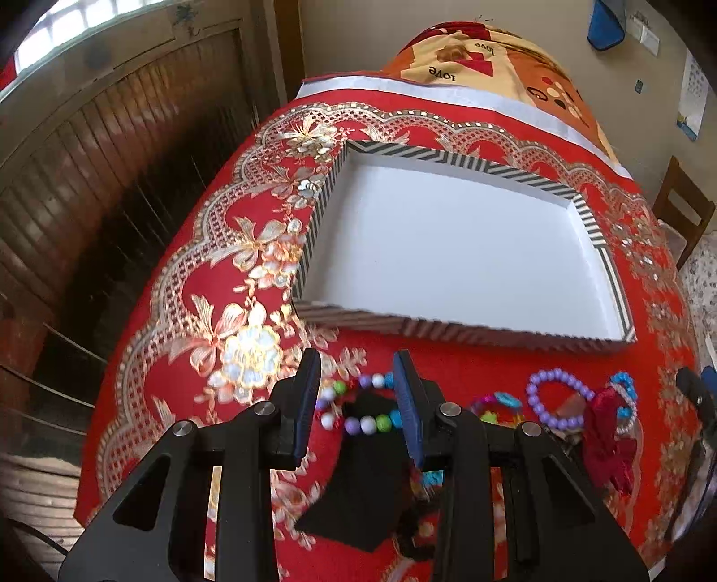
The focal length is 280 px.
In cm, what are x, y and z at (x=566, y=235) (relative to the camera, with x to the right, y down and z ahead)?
(27.0, -7.4, 27.1)

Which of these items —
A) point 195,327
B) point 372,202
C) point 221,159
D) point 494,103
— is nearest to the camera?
point 195,327

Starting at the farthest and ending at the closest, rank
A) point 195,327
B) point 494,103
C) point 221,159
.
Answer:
point 221,159 → point 494,103 → point 195,327

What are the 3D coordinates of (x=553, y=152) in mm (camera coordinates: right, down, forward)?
(335, -238, 332)

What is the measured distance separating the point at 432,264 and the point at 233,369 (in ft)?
0.633

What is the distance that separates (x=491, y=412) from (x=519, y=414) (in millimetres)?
27

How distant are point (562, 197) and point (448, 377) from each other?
308 millimetres

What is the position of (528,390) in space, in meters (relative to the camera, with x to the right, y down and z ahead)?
(0.138, 0.077, 0.179)

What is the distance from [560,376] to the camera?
0.180 meters

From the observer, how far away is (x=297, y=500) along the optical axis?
0.487 feet

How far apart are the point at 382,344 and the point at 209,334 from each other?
145mm

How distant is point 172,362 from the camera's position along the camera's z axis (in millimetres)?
198

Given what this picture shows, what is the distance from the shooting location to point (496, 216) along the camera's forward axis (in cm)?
28.0

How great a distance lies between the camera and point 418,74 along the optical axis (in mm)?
367

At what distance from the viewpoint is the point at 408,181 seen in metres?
0.304

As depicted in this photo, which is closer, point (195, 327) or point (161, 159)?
point (195, 327)

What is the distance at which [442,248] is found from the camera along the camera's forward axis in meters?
0.255

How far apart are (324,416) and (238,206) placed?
0.251 metres

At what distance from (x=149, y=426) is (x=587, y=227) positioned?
52.1cm

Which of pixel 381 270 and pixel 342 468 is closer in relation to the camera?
pixel 342 468

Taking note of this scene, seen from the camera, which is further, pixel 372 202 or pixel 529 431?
pixel 372 202

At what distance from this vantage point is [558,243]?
10.35 inches

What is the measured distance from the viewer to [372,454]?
0.145 meters
